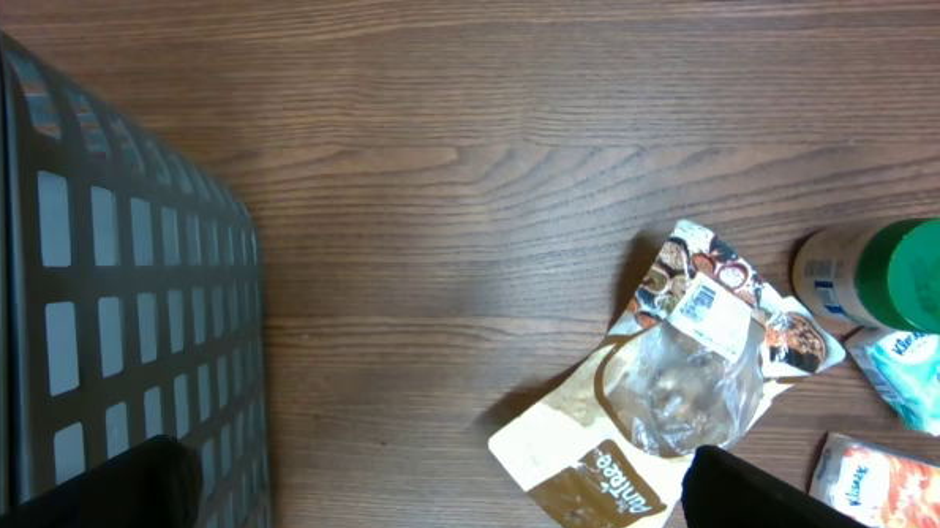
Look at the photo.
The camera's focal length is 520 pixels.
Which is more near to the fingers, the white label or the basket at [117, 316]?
the basket
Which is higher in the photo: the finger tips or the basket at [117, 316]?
the basket at [117, 316]
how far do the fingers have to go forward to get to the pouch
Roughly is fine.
about 8 in
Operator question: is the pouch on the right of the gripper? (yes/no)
yes
